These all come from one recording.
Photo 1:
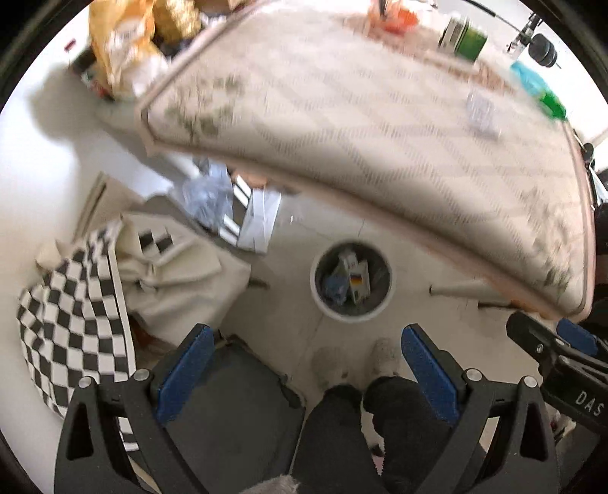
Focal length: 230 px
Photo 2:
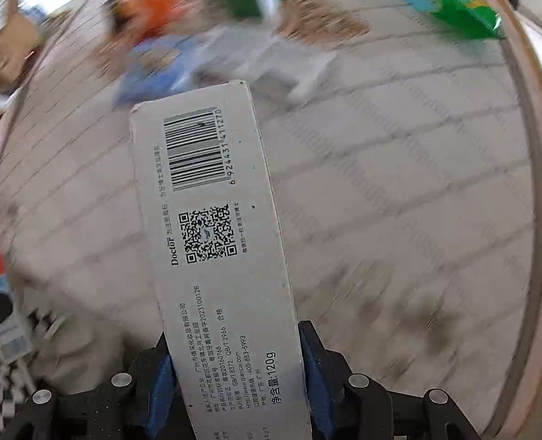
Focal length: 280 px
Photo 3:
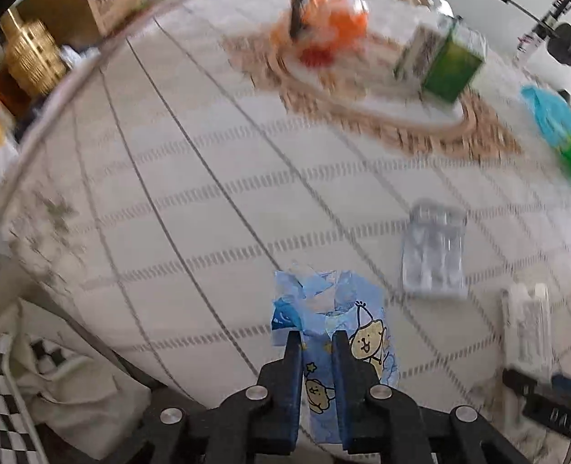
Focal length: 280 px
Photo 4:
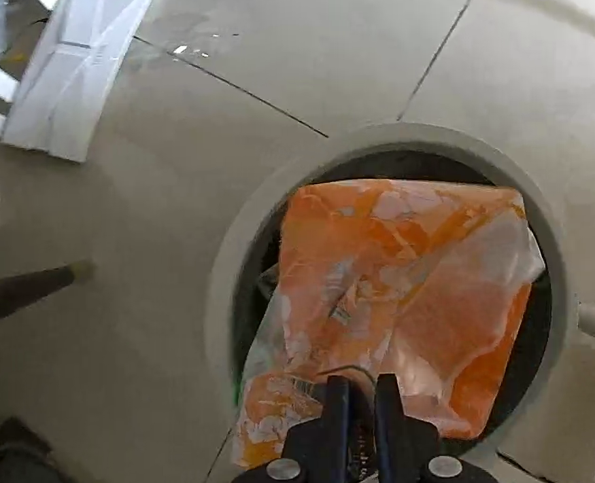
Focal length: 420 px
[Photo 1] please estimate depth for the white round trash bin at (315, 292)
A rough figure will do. Roughly 66 cm.
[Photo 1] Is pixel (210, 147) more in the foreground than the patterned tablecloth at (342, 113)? Nope.
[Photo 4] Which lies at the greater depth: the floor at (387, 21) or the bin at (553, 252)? The floor.
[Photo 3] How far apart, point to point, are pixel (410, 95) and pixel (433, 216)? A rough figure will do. Roughly 15 cm.
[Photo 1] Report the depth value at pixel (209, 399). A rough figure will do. Roughly 50 cm.
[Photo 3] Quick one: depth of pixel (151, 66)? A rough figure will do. Roughly 29 cm.
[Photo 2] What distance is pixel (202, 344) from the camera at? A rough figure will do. Roughly 9 cm.
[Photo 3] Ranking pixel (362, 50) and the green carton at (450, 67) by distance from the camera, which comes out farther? Pixel (362, 50).
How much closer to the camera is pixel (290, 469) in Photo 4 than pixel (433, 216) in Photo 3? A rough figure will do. 14 cm.
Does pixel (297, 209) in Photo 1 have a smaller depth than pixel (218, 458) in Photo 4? Nope.
